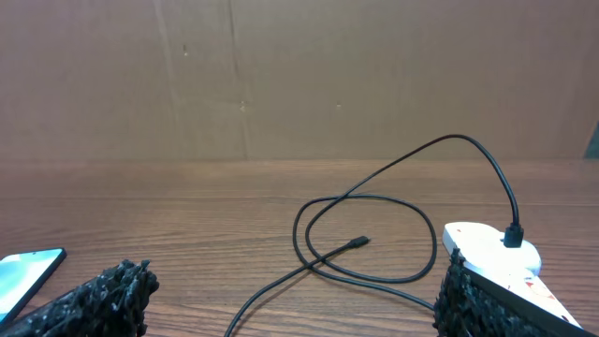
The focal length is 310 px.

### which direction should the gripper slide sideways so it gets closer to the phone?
Left

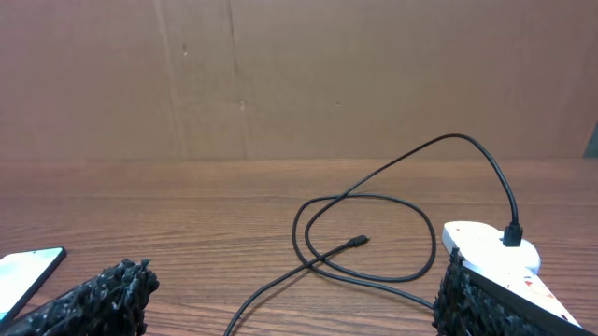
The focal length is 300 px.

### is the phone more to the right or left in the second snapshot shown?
Left

